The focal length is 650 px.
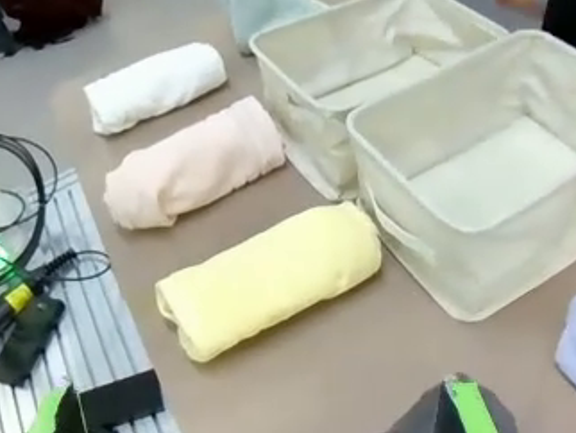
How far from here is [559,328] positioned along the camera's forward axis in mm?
595

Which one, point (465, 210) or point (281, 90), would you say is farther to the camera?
point (281, 90)

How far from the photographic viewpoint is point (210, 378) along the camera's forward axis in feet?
2.099

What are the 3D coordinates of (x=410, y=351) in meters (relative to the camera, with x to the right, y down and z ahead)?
(0.119, 0.131, 0.615)

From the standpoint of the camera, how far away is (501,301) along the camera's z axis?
615 mm

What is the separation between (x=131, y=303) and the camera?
2.402 feet

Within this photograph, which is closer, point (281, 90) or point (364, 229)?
point (364, 229)

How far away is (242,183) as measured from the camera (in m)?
0.822

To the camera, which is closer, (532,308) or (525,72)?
(532,308)

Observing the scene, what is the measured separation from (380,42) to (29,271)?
65.3 cm

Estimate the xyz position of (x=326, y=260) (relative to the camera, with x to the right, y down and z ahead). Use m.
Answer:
(0.038, 0.043, 0.638)

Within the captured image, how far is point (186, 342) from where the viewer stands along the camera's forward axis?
642mm

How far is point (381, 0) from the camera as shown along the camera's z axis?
88.6cm

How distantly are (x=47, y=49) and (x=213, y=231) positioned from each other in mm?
2964

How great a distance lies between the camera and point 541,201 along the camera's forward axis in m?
0.540

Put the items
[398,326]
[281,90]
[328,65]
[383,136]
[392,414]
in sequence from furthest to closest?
[328,65] > [281,90] > [383,136] > [398,326] > [392,414]

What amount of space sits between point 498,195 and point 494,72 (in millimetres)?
148

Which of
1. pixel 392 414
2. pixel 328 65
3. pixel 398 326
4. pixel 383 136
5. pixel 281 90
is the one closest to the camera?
pixel 392 414

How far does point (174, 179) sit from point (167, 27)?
2.608 m

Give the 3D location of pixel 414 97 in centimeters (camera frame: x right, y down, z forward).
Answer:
(14.0, -13.2, 70.4)

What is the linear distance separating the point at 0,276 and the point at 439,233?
0.725 m

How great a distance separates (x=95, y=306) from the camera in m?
0.931

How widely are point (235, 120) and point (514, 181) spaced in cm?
35.1
